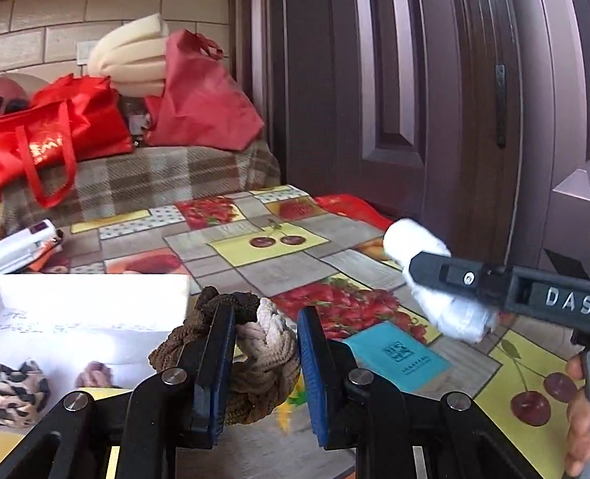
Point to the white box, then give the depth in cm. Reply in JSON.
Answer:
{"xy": [83, 300], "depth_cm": 28.7}

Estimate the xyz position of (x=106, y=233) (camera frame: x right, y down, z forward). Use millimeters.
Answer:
(-324, -10, 497)

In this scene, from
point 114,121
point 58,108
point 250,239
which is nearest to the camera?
point 250,239

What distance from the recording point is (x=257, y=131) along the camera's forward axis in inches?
30.79

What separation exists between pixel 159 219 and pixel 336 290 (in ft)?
1.198

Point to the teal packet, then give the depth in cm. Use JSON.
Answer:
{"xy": [396, 355], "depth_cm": 21.5}

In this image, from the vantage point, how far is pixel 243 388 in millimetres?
108

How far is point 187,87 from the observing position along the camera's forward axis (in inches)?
27.95

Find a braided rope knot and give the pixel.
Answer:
(253, 358)

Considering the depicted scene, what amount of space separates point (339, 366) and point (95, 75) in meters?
0.899

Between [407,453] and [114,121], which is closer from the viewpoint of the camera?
[407,453]

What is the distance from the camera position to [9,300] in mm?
264

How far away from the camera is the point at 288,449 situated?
0.556ft

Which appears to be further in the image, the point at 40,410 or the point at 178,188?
the point at 178,188

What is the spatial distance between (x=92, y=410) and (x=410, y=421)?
0.255 ft

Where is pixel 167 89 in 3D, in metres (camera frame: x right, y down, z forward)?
(-0.300, -0.363, 0.680)

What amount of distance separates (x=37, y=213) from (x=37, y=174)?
99mm

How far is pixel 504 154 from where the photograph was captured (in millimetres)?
460

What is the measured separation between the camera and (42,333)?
238mm

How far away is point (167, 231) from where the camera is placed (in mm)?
524
